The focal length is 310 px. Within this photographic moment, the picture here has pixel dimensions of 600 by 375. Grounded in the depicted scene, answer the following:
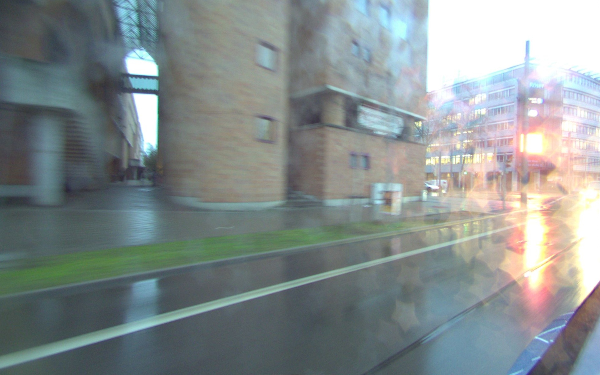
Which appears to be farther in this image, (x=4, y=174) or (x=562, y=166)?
(x=562, y=166)

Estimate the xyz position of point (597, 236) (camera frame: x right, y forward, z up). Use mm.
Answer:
(8938, 9178, -1487)

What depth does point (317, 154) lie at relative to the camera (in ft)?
58.5

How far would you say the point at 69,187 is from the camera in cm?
1699

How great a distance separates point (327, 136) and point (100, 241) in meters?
12.7

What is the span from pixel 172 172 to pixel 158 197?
2.02 m

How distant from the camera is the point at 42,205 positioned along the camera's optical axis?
1119 centimetres

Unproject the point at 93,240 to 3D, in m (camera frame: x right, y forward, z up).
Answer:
(-4.61, 7.07, -1.23)

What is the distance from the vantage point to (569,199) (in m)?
60.4

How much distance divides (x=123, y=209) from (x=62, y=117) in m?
4.54

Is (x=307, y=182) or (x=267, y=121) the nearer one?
(x=267, y=121)

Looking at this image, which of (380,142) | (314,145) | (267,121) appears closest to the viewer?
(267,121)

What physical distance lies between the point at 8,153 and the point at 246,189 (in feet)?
32.5

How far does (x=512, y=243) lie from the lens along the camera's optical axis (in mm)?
8213

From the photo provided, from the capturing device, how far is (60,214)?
1011 centimetres

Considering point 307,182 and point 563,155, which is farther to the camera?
point 563,155

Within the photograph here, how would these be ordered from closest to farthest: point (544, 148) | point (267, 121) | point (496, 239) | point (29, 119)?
point (496, 239), point (29, 119), point (267, 121), point (544, 148)

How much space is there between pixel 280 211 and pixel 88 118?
31.2 feet

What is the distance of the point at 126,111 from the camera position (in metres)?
58.3

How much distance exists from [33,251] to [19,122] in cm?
1043

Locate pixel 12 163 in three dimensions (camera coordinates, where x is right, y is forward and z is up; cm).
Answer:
(-1188, 1298, 81)

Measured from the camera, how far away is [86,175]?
16.3 meters

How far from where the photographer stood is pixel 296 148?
19146 mm
